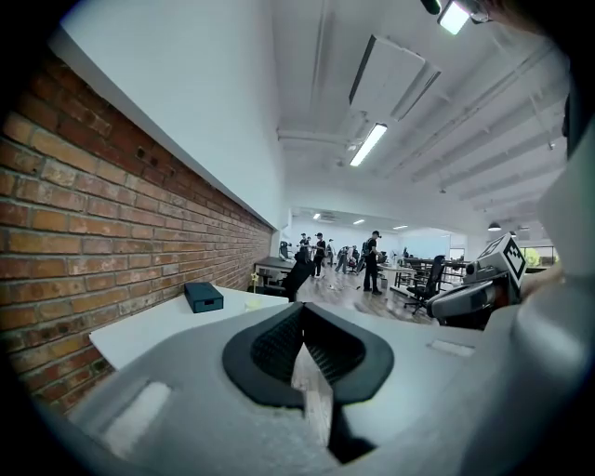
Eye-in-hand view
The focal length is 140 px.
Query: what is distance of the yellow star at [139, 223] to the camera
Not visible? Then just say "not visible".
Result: not visible
Query: Please verify whether the lens is less than 2m from point [252, 207]. Return a boolean.
Result: true
Query: Note to self: check how much farther point [323, 196] is from the camera than the ceiling lights at [369, 144]. Not visible? Then just say "not visible".
Result: It's 1.6m farther away.
Query: How far is point [416, 243] beyond point [388, 350] as seen from the camera?
Result: By about 4.4m.
